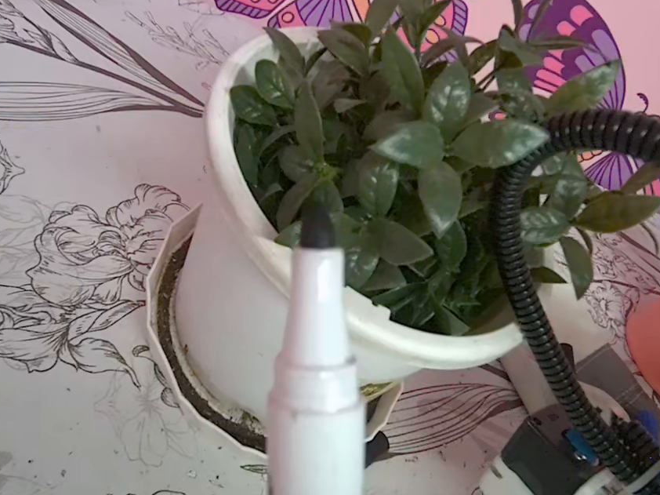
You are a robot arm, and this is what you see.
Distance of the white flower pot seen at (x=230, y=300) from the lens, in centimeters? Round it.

23 centimeters.

